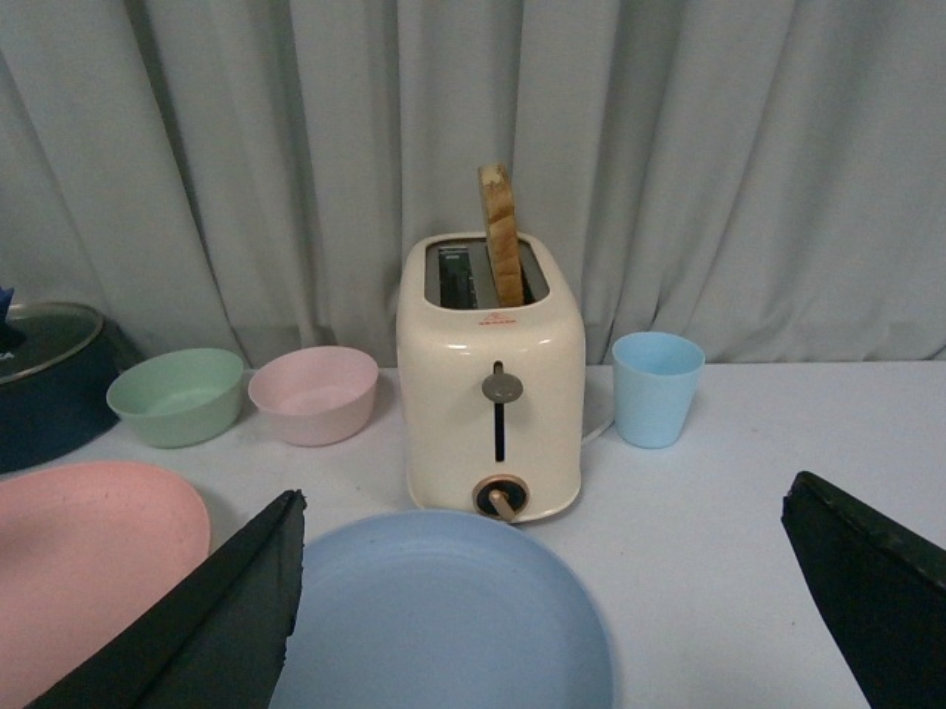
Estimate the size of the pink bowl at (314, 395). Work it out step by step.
Real span ≈ 11.2 cm
Edge pixels: (250, 395), (374, 395)
Span in pixels = 374 − 250 = 124 px
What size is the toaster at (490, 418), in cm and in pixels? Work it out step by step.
Real span ≈ 18.7 cm
Edge pixels: (490, 271), (490, 516)
Span in pixels = 516 − 271 = 245 px
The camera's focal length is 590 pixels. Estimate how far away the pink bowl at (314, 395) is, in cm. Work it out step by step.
Depth = focal length × real span / span in pixels = 590 × 11.2 / 124 = 53.3 cm
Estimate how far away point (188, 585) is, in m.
0.078
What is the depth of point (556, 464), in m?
0.408
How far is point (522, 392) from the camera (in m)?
0.353
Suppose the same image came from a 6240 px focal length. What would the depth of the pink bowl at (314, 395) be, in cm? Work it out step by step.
Depth = focal length × real span / span in pixels = 6240 × 11.2 / 124 = 563.6 cm
